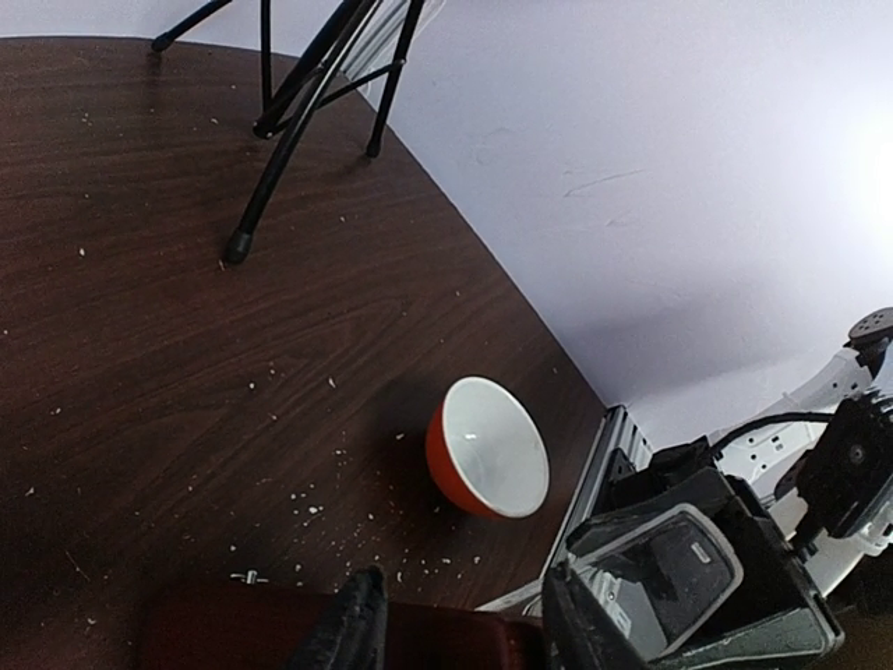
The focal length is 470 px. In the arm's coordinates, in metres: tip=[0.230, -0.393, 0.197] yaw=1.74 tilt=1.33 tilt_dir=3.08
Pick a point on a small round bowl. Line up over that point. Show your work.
Small round bowl: at (489, 464)
Where the gripper would land: (433, 597)
Offset right in the picture ≈ 0.179 m
Offset up in the picture ≈ 0.185 m
Picture right, in the arm's axes = (cos(yaw), sin(yaw)) = (cos(1.74), sin(1.74)) = (-0.168, 0.986)
Picture up, in the arm's axes = (-sin(yaw), cos(yaw)) = (-0.986, -0.168)
Move = offset right * picture right + offset up * picture up = 0.179 * (-0.168, 0.986) + 0.185 * (-0.986, -0.168) = (-0.212, 0.145) m
Target = tip + move = (0.230, -0.393) + (-0.212, 0.145) = (0.018, -0.248) m
Length of the move = sqrt((-0.212)^2 + 0.145^2) = 0.257 m
Lined up before moving (within 0.02 m)? 0.257 >= 0.02, so no
